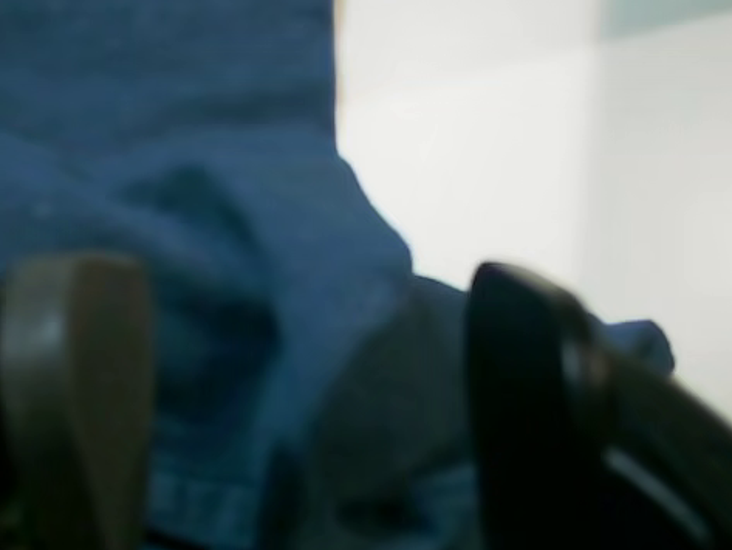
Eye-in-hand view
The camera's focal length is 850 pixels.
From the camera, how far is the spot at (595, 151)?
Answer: 0.225 m.
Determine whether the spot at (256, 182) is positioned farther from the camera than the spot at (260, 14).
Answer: No.
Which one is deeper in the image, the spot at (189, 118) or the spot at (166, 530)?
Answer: The spot at (189, 118).
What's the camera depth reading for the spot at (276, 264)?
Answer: 0.157 m.
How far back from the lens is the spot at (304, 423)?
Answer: 0.152 m.
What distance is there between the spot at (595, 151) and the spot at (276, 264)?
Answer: 0.104 m.
